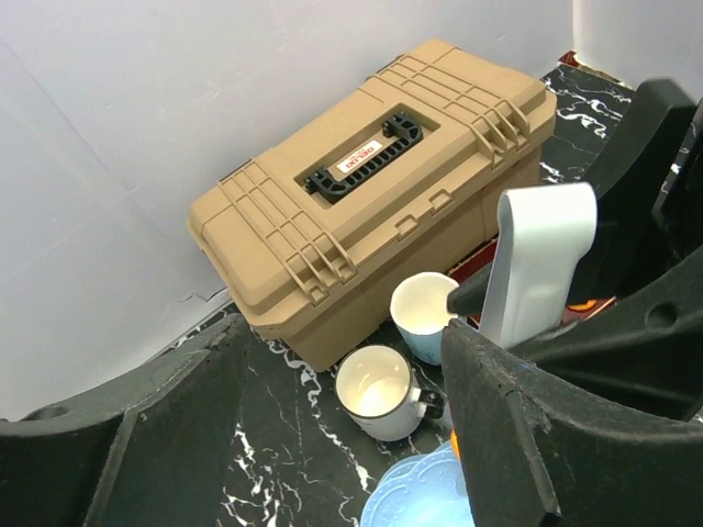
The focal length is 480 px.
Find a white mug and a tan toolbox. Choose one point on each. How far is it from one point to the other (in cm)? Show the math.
White mug: pixel (387, 403), depth ≈ 50.9 cm
Tan toolbox: pixel (357, 209), depth ≈ 50.7 cm
Difference in the image plane ≈ 21.0 cm
Depth difference = 50.9 - 50.7 = 0.2 cm
Total distance = sqrt(difference in the image plane^2 + depth difference^2) = sqrt(21.0^2 + 0.2^2) = 21.0 cm
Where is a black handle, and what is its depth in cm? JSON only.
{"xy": [399, 126], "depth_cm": 56.7}
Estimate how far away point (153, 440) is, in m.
0.081
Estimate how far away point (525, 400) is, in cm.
8.3
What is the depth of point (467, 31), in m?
0.762
